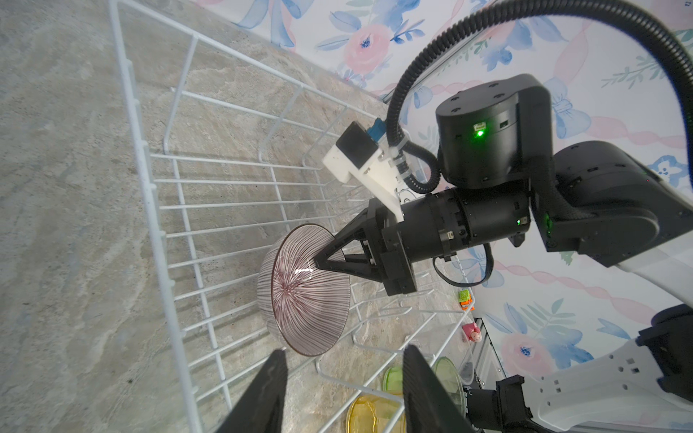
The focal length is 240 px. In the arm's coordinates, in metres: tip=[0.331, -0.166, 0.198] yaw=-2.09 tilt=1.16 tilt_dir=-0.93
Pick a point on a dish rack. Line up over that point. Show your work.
Dish rack: pixel (217, 366)
Where the gripper would land: (193, 371)
Gap right in the picture: about 0.019 m
Gap up in the picture: about 0.004 m
Picture right, in the arm's axes = (cos(yaw), sin(yaw)) = (cos(-2.09), sin(-2.09)) = (-0.496, -0.868)
Picture up, in the arm's axes = (-sin(yaw), cos(yaw)) = (0.868, -0.496)
Move = gap right * picture right + gap up * picture up = 0.019 * (-0.496, -0.868) + 0.004 * (0.868, -0.496) = (-0.006, -0.018) m
Target = tip + move = (0.331, -0.166) + (-0.006, -0.018) = (0.325, -0.184) m
Distance to move = sqrt((-0.006)^2 + (-0.018)^2) = 0.019 m
Lined up to begin with (within 0.02 m)? 0.019 < 0.02, so yes
